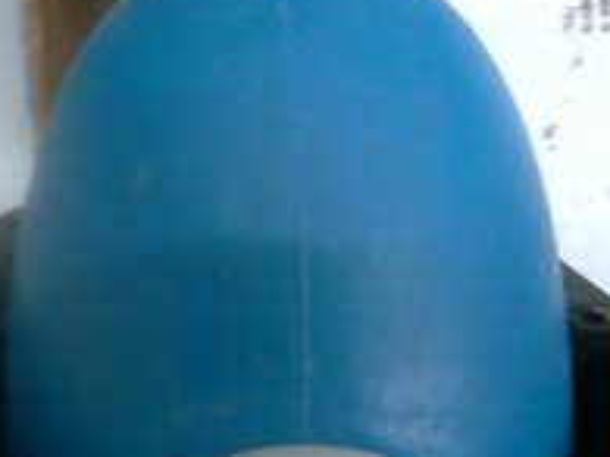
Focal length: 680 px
Depth check: is the spot at (95,380) in front of the spot at (599,39) from the camera's point of view? Return JSON.
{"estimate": true}
Tell me the depth offset from the spot at (339,176) to the spot at (505,61). Measure in centimeters. Return JSON.
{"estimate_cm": 37.7}
depth of the spot at (351,405)
Measure in centimeters. Return JSON.
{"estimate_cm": 6.3}
From where this photo was taken, how far away is the spot at (64,383) (centimeters)? Return JSON.
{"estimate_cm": 6.4}
